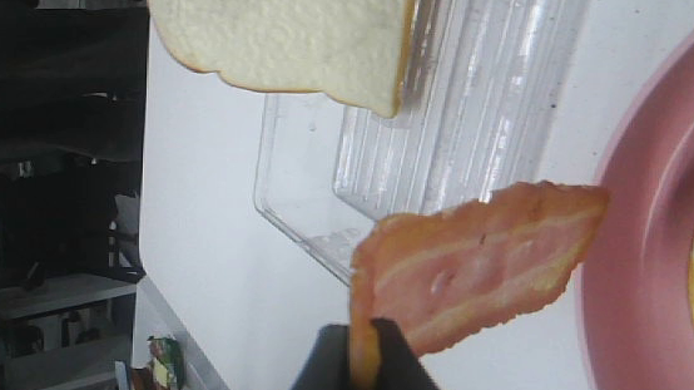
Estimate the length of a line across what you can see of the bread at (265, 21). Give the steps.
Real size: about 12.4 cm
Edges: (154, 21), (411, 21)
Size in pixels = 411 - 154 = 257 px
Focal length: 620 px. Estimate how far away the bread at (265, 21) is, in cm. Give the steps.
Depth = focal length * real size / size in pixels = 620 * 12.4 / 257 = 29.9 cm
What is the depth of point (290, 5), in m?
0.293
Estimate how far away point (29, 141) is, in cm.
120.8
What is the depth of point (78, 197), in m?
2.022
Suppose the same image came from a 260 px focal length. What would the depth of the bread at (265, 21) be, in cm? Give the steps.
Depth = focal length * real size / size in pixels = 260 * 12.4 / 257 = 12.5 cm
